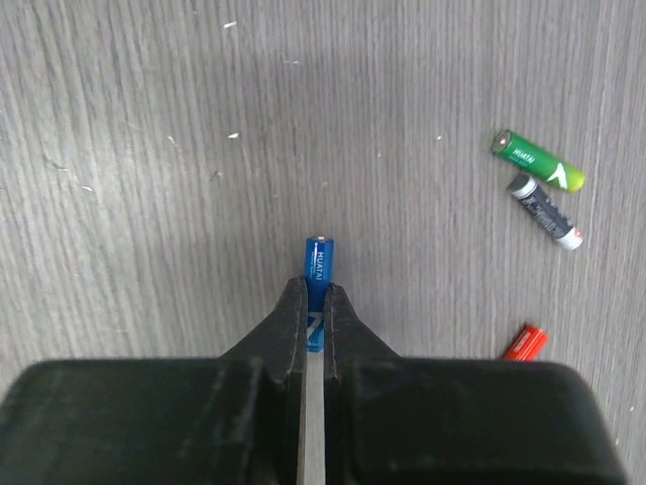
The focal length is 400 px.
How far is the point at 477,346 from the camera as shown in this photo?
0.182m

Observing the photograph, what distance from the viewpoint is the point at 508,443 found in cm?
3.0

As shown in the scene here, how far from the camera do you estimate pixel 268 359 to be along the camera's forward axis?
76 mm

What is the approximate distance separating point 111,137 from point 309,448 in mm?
144

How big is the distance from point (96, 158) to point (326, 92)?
0.259 ft

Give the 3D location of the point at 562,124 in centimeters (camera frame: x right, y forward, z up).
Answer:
(10.1, 16.6, 5.0)

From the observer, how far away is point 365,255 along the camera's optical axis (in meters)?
0.156

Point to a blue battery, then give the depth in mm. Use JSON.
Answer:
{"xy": [318, 263], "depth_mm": 140}

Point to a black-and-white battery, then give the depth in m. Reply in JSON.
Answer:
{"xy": [545, 211], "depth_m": 0.163}

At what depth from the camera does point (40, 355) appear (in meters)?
0.133

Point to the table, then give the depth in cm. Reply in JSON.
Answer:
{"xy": [151, 152], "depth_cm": 12.8}

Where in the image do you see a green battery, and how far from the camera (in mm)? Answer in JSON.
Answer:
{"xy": [537, 162], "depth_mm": 156}

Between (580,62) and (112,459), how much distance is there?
0.201 metres

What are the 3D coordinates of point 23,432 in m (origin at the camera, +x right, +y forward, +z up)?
(-0.023, 0.030, -0.015)

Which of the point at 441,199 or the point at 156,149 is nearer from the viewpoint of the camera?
the point at 156,149

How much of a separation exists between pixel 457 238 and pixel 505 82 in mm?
65

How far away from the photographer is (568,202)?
0.177 m

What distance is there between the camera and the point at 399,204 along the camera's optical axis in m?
0.155

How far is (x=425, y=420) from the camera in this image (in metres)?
0.031

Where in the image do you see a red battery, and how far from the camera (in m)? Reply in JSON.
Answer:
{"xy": [523, 344], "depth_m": 0.180}

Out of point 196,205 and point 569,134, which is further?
point 569,134

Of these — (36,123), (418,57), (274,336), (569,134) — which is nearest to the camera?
(274,336)
